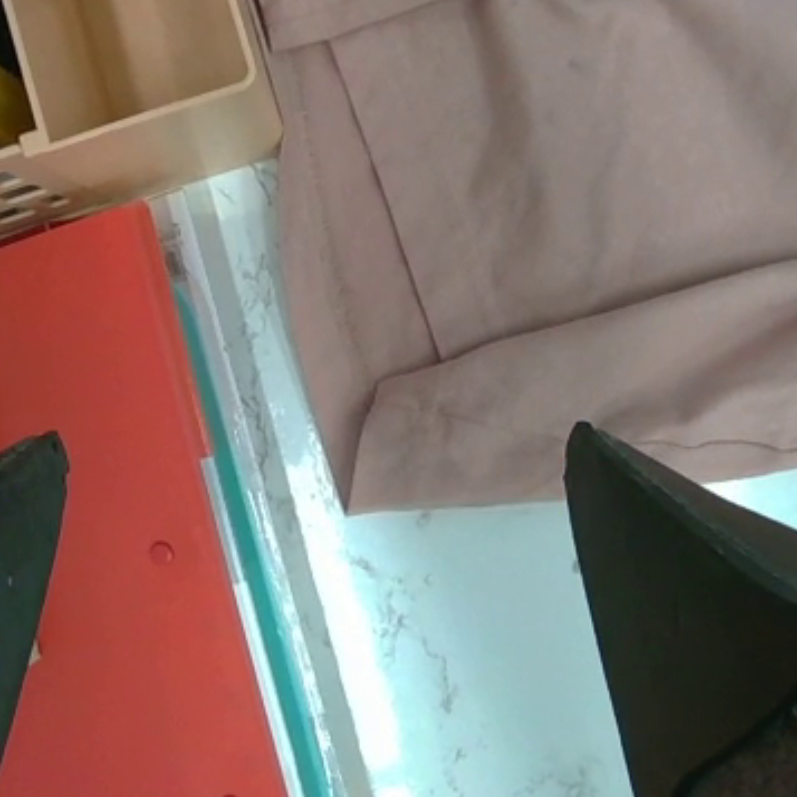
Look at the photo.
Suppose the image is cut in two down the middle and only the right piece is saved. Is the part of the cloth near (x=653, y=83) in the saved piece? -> yes
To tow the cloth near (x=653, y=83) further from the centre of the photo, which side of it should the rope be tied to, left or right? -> right
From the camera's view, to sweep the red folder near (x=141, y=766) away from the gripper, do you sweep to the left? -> yes
